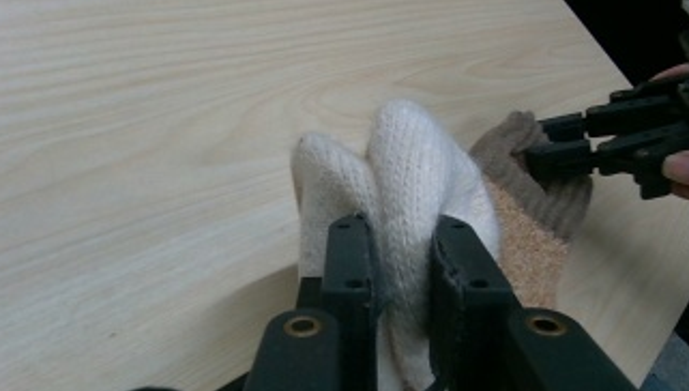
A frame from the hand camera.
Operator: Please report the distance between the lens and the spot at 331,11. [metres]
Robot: Around 0.341 metres
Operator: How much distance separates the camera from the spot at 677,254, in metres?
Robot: Around 0.410 metres
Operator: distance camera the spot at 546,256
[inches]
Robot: Around 11.3 inches
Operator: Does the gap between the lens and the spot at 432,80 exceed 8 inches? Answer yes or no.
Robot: Yes
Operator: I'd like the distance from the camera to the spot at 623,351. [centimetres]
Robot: Around 30.5 centimetres
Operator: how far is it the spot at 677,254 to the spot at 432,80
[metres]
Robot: Around 0.281 metres
